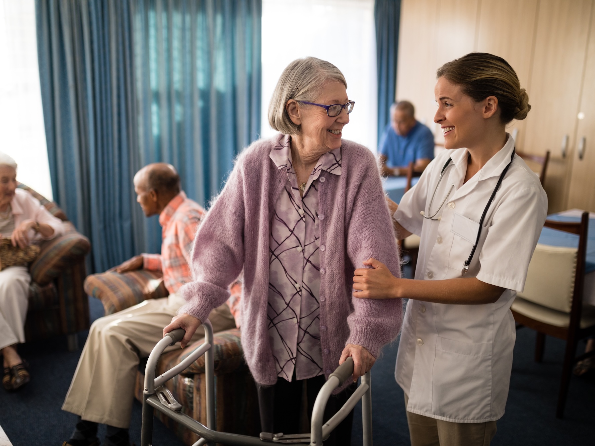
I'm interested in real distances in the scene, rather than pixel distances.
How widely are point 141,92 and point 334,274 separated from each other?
324 cm

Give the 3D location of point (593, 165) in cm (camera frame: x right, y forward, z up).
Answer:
(195, 335, 38)

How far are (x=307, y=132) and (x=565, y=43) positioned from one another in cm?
296

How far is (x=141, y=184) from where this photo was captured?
2.43m

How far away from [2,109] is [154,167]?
1.85 meters

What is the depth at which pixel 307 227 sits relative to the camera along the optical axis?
1273mm

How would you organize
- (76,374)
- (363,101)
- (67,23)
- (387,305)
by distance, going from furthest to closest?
(363,101)
(67,23)
(76,374)
(387,305)

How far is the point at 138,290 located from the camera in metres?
2.51

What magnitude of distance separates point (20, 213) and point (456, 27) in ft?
11.8

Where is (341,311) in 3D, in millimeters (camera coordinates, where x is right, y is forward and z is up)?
(111, 1281, -226)

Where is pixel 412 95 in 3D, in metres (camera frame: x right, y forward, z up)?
(1.08, 4.74, 1.20)

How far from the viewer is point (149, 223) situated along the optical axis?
4.12 metres

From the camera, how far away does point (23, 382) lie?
8.03 feet

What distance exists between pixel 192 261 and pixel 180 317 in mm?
172

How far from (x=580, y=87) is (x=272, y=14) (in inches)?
99.2

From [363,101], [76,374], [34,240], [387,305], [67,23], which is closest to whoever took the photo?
[387,305]

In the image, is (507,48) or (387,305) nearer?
(387,305)

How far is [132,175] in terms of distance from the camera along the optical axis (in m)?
4.01

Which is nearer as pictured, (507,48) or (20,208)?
(20,208)

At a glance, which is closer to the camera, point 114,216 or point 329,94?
point 329,94

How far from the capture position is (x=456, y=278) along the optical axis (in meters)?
1.21

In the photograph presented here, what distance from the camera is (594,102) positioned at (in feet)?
10.8

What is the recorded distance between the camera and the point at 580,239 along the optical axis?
207 centimetres
